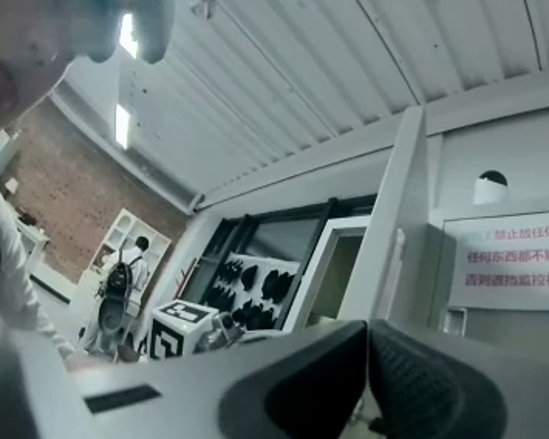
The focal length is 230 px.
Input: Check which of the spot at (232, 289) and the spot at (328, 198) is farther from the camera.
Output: the spot at (232, 289)
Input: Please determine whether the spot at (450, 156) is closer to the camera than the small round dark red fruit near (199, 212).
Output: This image doesn't seem to have a small round dark red fruit in it.
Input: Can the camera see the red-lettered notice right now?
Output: yes
